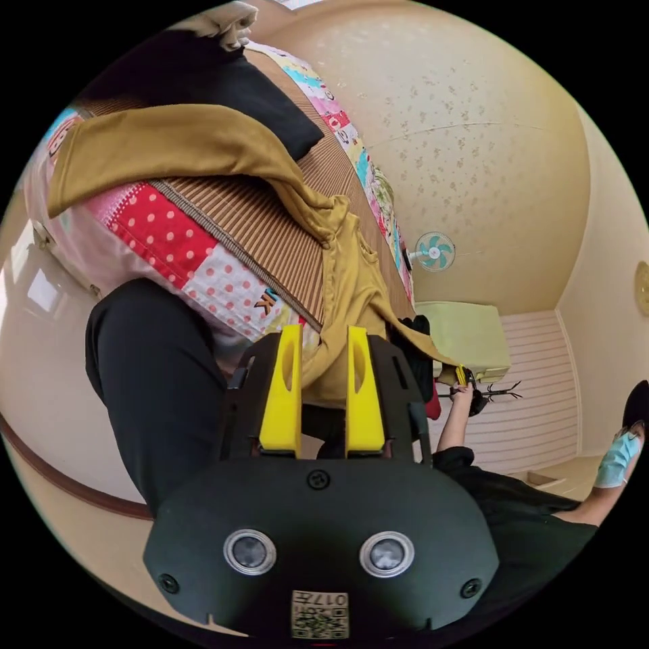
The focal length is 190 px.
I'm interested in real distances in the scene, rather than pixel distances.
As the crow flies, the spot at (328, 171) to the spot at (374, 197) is 83 cm.
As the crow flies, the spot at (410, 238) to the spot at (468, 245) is 70 cm.
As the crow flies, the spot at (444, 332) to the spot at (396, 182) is 191 cm.
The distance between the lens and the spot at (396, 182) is 135 cm.
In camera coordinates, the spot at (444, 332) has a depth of 228 cm.
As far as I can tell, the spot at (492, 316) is 209 cm from the camera.
